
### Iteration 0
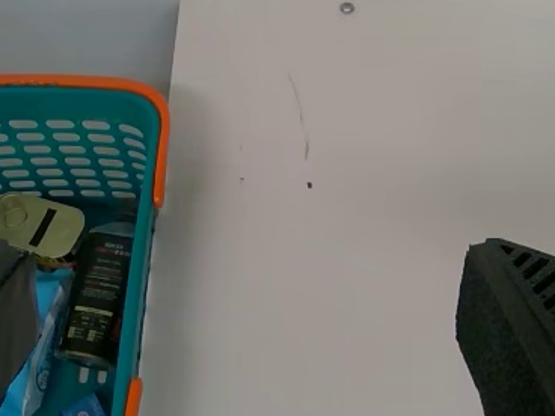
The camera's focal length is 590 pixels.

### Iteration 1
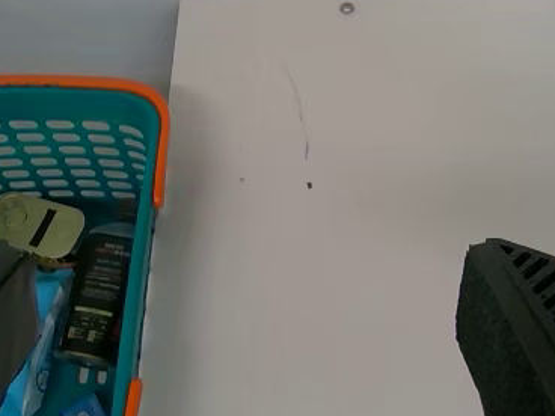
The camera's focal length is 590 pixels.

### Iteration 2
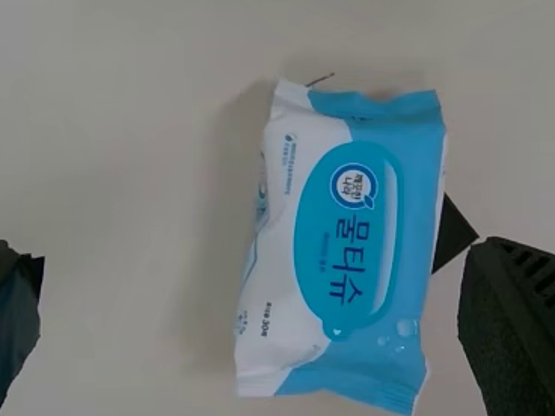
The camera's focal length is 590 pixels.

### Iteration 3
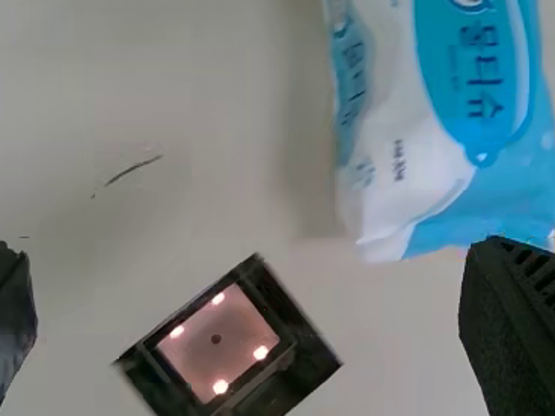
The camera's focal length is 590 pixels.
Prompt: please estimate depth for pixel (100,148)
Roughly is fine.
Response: 23 centimetres.

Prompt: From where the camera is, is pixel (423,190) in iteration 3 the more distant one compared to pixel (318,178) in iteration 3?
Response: Nope.

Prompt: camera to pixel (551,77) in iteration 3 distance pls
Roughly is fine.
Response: 26 centimetres.

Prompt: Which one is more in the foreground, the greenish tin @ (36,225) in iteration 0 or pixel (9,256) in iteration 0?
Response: Pixel (9,256) in iteration 0.

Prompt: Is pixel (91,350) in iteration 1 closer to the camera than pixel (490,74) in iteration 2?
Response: Nope.

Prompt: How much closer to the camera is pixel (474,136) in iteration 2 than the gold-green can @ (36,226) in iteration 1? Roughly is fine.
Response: 29 centimetres.

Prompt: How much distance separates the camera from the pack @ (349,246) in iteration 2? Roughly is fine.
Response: 24 centimetres.

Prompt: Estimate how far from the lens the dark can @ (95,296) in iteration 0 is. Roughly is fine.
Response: 54 centimetres.

